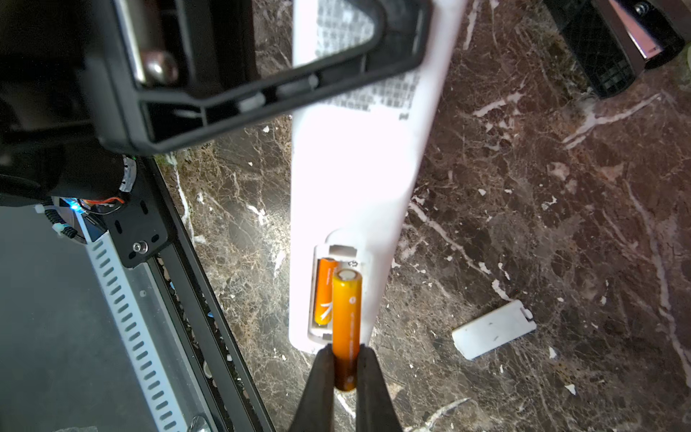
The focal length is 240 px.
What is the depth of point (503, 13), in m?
0.206
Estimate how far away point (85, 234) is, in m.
0.295
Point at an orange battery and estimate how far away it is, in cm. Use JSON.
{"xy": [347, 318], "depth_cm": 8.1}
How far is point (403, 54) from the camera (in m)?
0.067
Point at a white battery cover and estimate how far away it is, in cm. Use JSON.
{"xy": [493, 328], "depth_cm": 19.8}
